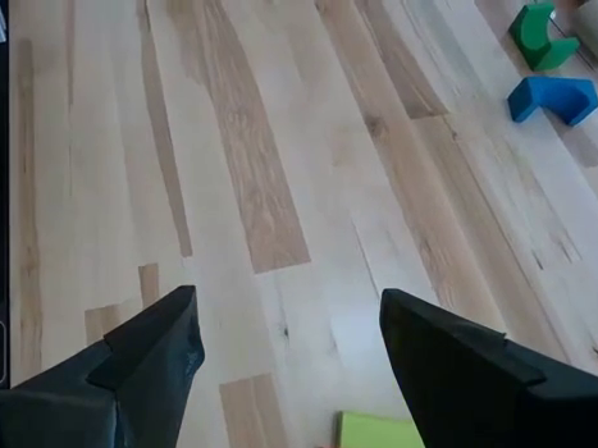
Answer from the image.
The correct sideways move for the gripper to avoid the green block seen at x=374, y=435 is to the left.
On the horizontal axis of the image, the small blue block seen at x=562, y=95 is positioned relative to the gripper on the right.
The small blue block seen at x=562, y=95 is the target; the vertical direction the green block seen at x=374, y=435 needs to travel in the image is up.
